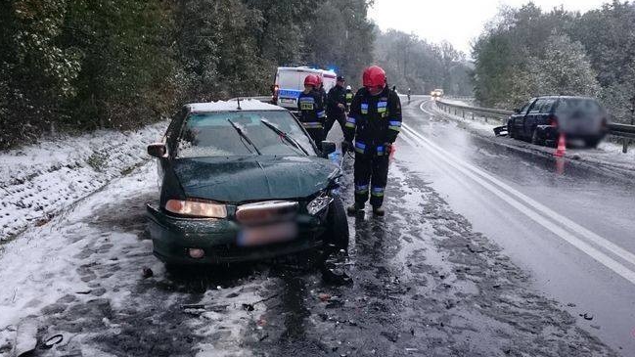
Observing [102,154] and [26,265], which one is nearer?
[26,265]

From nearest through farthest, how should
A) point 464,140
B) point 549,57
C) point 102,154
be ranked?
1. point 102,154
2. point 464,140
3. point 549,57

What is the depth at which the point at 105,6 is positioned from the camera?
11.6 meters

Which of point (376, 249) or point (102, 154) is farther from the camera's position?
point (102, 154)

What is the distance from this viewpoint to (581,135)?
6.89 metres

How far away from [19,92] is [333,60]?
178 ft

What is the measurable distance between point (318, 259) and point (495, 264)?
5.98 feet

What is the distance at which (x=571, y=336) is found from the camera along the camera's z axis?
3.72 meters

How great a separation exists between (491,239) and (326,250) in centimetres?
211

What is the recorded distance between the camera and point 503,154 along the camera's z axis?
47.7 ft

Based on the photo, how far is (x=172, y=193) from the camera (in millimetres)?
4693

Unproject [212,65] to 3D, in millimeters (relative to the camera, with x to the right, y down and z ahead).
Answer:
(-5214, -5651, 24863)

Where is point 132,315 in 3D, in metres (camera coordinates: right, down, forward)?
(-1.50, 1.11, 4.07)

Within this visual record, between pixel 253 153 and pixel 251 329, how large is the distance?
91.3 inches

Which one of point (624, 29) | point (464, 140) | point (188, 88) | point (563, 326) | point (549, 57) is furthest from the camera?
point (624, 29)

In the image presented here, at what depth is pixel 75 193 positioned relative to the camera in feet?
29.0

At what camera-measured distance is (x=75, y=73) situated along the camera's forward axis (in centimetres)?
945

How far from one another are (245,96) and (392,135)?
76.4ft

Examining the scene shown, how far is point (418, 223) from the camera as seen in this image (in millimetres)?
6744

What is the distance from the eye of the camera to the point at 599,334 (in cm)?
375

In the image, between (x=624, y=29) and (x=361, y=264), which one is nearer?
(x=361, y=264)

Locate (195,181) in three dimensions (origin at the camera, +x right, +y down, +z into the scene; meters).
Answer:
(-1.16, 0.03, 4.76)

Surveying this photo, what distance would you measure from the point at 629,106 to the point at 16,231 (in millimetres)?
38188
